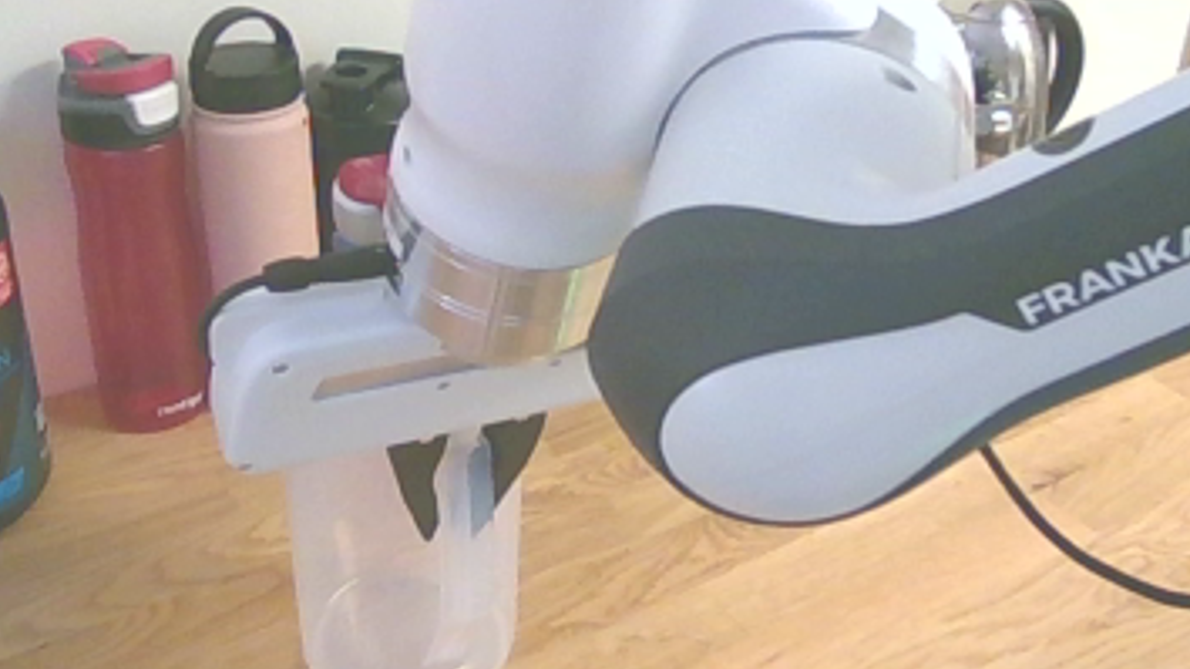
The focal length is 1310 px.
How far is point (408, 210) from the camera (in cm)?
42.1
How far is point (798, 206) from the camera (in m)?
0.319
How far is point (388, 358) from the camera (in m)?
0.466
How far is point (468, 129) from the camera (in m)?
0.379
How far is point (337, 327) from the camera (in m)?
0.442
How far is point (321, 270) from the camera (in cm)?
43.6
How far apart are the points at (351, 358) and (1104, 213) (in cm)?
26.9
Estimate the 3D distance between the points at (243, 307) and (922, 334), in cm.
23.9
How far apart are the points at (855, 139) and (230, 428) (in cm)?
25.1
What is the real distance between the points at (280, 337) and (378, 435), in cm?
7.5
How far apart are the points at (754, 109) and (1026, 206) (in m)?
0.089
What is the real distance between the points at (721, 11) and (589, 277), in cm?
10.6
